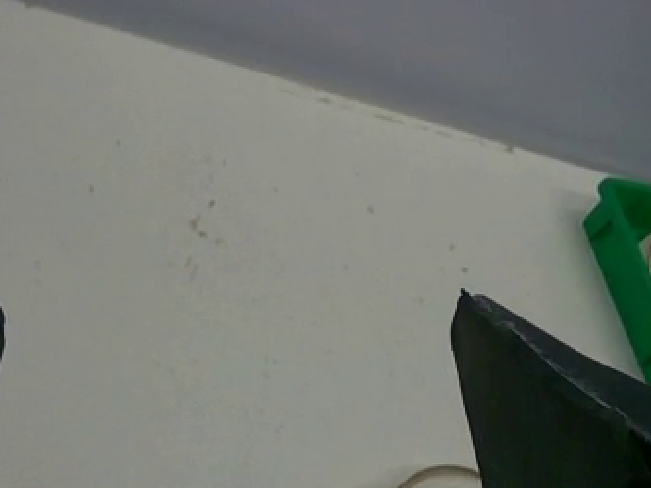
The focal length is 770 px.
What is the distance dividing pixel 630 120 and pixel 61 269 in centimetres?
69.6

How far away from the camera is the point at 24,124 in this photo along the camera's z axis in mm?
664

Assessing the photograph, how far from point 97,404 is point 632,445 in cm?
50.6

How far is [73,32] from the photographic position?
758mm

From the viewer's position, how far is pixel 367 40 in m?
0.843

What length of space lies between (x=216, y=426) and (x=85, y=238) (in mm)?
188

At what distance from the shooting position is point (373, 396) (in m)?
0.635

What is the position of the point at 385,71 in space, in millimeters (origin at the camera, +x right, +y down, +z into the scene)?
(68, -200, 877)

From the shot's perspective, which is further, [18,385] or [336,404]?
[336,404]

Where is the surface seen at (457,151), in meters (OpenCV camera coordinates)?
(0.149, -0.106, 0.875)

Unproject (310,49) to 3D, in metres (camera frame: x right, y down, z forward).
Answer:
(-0.017, -0.221, 0.854)

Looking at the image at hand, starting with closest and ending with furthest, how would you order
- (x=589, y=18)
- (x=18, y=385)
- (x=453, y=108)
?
(x=18, y=385), (x=589, y=18), (x=453, y=108)

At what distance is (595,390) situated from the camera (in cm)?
9.9

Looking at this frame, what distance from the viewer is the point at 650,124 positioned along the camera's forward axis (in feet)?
3.106

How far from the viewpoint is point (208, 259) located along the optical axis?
2.146 ft

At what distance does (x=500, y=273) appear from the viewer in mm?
783

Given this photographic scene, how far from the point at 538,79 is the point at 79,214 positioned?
21.55 inches

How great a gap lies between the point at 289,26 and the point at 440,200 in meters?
0.253

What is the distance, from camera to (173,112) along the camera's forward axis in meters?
0.743

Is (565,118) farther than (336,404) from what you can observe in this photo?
Yes

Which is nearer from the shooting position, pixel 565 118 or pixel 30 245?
pixel 30 245

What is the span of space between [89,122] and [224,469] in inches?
13.42

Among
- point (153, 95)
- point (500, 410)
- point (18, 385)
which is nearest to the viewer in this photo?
point (500, 410)
